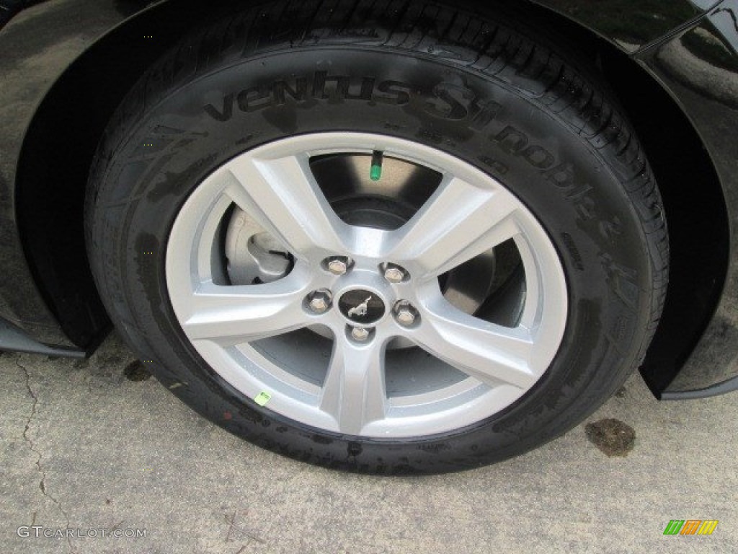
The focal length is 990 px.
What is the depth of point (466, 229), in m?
1.096
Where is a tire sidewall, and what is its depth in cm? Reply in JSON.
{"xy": [402, 114], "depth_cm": 101.9}
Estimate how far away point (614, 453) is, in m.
1.362
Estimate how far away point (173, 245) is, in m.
1.142
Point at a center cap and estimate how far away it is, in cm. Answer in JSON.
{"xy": [362, 306], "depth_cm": 119.6}
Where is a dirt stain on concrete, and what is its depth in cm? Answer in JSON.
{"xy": [611, 436], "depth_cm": 138.3}
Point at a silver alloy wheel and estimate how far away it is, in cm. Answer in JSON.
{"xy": [355, 366], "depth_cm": 123.4}
